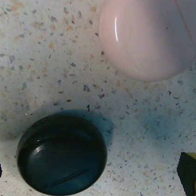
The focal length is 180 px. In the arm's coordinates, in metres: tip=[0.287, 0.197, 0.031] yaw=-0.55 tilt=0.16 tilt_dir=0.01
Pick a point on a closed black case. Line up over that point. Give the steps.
Closed black case: at (62, 154)
Spot straight below the gripper: (88, 158)
Gap right in the picture ≈ -0.013 m
Gap up in the picture ≈ 0.004 m
Picture right, in the arm's axes = (cos(yaw), sin(yaw)) = (cos(-0.55), sin(-0.55)) = (0.853, -0.523)
Picture up, in the arm's axes = (-sin(yaw), cos(yaw)) = (0.523, 0.853)
Move = gap right × picture right + gap up × picture up = -0.013 × (0.853, -0.523) + 0.004 × (0.523, 0.853) = (-0.009, 0.010) m
New position = tip + move = (0.287, 0.197) + (-0.009, 0.010) = (0.278, 0.207) m
Length of the move = √((-0.009)² + 0.010²) = 0.013 m
Lined up to begin with (within 0.02 m)? 0.013 < 0.02, so yes
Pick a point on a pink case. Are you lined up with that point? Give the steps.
Pink case: at (158, 26)
Spot straight below the gripper: (88, 158)
Gap right in the picture ≈ 0.029 m
Gap up in the picture ≈ 0.064 m
Picture right, in the arm's axes = (cos(yaw), sin(yaw)) = (cos(-0.55), sin(-0.55)) = (0.853, -0.523)
Picture up, in the arm's axes = (-sin(yaw), cos(yaw)) = (0.523, 0.853)
Move = gap right × picture right + gap up × picture up = 0.029 × (0.853, -0.523) + 0.064 × (0.523, 0.853) = (0.058, 0.039) m
New position = tip + move = (0.287, 0.197) + (0.058, 0.039) = (0.345, 0.236) m
Length of the move = √(0.058² + 0.039²) = 0.070 m
Lined up (within 0.02 m)? 0.070 ≥ 0.02, so no
